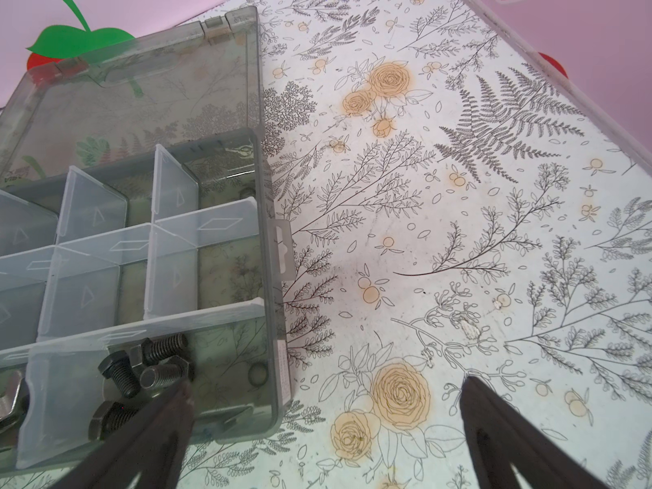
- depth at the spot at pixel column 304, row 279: 22.3 centimeters
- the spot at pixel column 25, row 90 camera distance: 33.9 centimeters
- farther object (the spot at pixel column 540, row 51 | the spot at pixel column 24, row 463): The spot at pixel column 540, row 51
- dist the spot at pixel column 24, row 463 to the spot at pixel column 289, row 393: 14.7 centimeters
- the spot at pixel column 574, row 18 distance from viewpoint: 26.2 centimeters
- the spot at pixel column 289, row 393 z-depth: 18.4 centimeters
